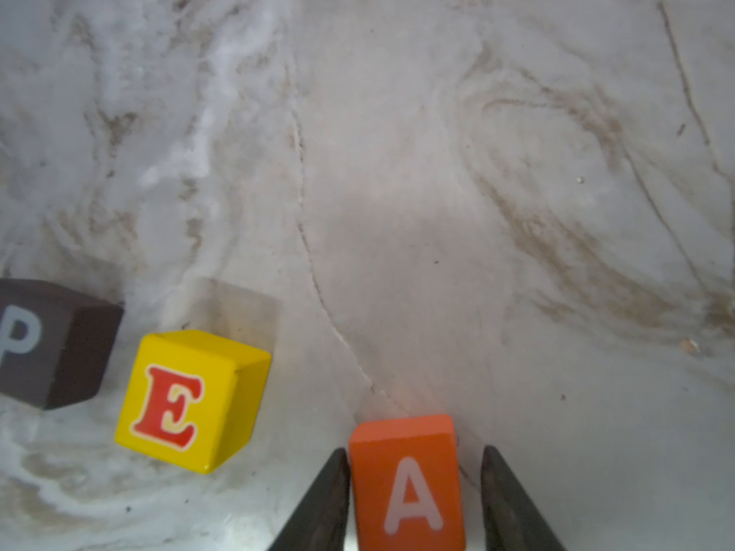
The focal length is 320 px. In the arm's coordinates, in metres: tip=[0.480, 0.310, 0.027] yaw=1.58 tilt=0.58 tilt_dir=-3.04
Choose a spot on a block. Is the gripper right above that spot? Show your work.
Block: at (408, 489)
Spot straight below the gripper: (417, 464)
Gap right in the picture ≈ -0.002 m
Gap up in the picture ≈ -0.002 m
Picture right, in the arm's axes = (cos(yaw), sin(yaw)) = (cos(1.58), sin(1.58)) = (-0.009, 1.000)
Picture up, in the arm's axes = (-sin(yaw), cos(yaw)) = (-1.000, -0.009)
Move = gap right · picture right + gap up · picture up = -0.002 · (-0.009, 1.000) + (-0.002) · (-1.000, -0.009) = (0.002, -0.002) m
Goal = tip + move = (0.480, 0.310) + (0.002, -0.002) = (0.482, 0.308) m
Distance to move = √(0.002² + (-0.002)²) = 0.003 m
Lined up (within 0.02 m)? 0.003 < 0.02, so yes
